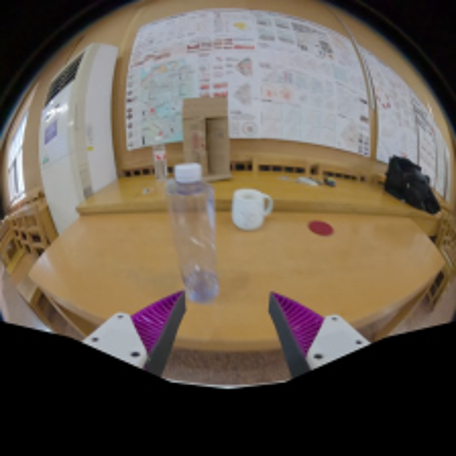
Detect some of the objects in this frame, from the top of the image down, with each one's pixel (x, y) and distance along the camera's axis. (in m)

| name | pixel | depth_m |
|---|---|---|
| cardboard box | [206, 141] | 0.802 |
| clear plastic bottle | [159, 153] | 0.767 |
| wooden chair | [259, 161] | 0.981 |
| clear plastic bottle | [190, 198] | 0.210 |
| white mug | [249, 212] | 0.483 |
| red round coaster | [320, 229] | 0.519 |

